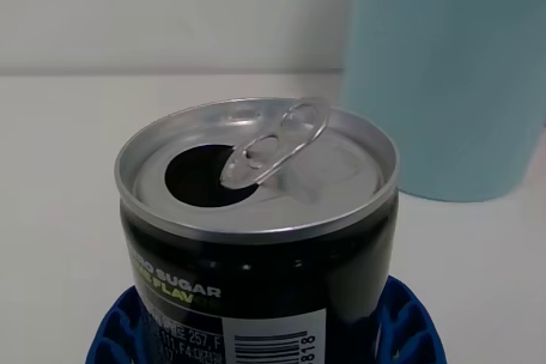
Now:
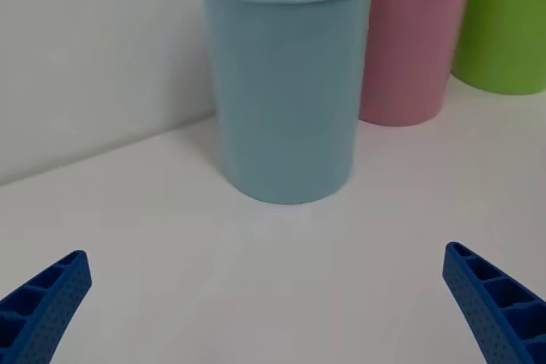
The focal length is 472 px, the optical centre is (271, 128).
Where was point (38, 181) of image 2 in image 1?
[121, 82]
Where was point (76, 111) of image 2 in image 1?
[183, 13]
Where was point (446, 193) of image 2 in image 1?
out of view
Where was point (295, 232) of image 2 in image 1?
[407, 235]
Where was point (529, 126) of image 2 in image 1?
out of view
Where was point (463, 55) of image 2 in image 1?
out of view
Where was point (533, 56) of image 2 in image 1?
out of view
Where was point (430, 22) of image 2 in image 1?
out of view
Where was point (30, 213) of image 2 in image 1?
[95, 108]
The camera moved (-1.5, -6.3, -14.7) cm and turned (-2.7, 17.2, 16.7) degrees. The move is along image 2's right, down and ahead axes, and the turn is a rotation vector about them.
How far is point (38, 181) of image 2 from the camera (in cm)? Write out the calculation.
Match in image 1: (121, 82)
Lens distortion: small
Corrected for the turn = (121, 82) rotated by (2.7, -17.2, -16.7) degrees = (-69, 126)
Parallax in x = -69 − 38 = -107 px
Pixels from centre = -69 − 271 = -340 px
Depth = (focal length × move right − pixels from centre × move ahead) ÷ parallax = (472 × (-1.5) − (-340) × (-14.7)) ÷ (-107) = (-708 − 4998) ÷ (-107) = -5706 ÷ (-107) = 53.3 cm
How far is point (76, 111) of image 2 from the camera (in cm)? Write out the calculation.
Match in image 1: (183, 13)
Lens distortion: small
Corrected for the turn = (183, 13) rotated by (2.7, -17.2, -16.7) degrees = (-16, 30)
Parallax in x = -16 − 76 = -92 px
Pixels from centre = -16 − 271 = -287 px
Depth = (focal length × move right − pixels from centre × move ahead) ÷ parallax = (472 × (-1.5) − (-287) × (-14.7)) ÷ (-92) = (-708 − 4218.9) ÷ (-92) = -4926.9 ÷ (-92) = 53.6 cm
